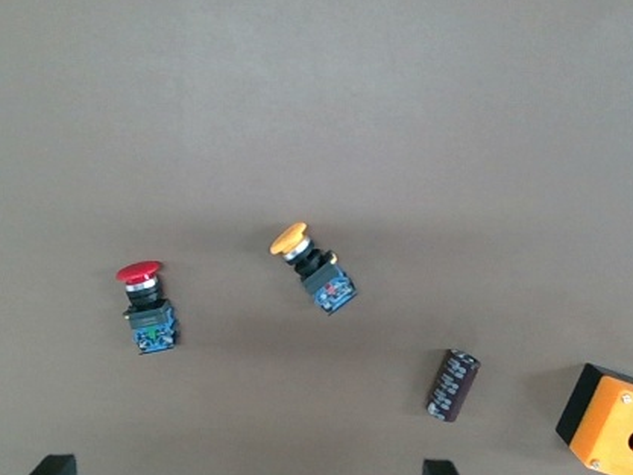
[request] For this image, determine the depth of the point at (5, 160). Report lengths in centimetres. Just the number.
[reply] 51.0
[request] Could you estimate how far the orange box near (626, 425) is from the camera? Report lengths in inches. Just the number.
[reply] 19.9
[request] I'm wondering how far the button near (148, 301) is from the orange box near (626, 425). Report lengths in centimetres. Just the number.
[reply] 42.7
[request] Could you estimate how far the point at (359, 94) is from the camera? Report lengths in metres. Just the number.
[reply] 0.510
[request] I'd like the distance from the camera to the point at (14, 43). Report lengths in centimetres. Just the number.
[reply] 49.3
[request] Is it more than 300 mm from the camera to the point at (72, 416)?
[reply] Yes
